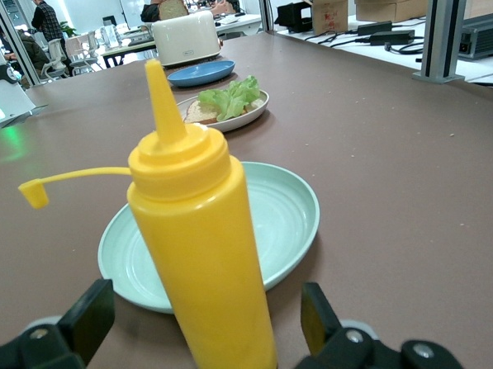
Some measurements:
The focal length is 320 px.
[request] Suppose someone insists the bottle at pixel (188, 191) is not closer to the camera than the lettuce. Are they right or wrong?
[reply] wrong
[request] Does reaching the bottle at pixel (188, 191) with the camera take a longer move than reaching the lettuce?
[reply] no
[request] Suppose the photo is turned upside down. Does the lettuce end up nearer the top than the bottle at pixel (188, 191)?
[reply] no
